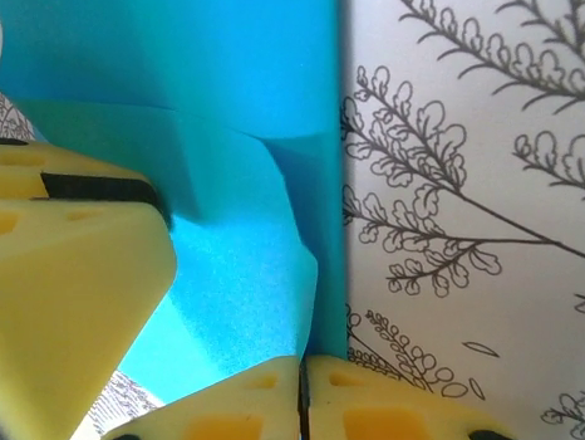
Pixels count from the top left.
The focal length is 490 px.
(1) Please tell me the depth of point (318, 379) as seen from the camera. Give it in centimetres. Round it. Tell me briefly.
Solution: The distance between the lens and point (318, 379) is 8 centimetres.
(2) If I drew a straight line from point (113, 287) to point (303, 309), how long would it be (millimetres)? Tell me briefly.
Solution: Point (113, 287) and point (303, 309) sit about 32 millimetres from each other.
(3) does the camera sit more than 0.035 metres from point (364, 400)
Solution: yes
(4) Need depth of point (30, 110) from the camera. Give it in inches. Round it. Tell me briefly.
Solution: Point (30, 110) lies at roughly 5 inches from the camera.
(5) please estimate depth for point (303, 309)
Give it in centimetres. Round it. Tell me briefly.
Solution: The z-distance from the camera to point (303, 309) is 9 centimetres.
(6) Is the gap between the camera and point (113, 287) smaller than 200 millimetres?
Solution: yes
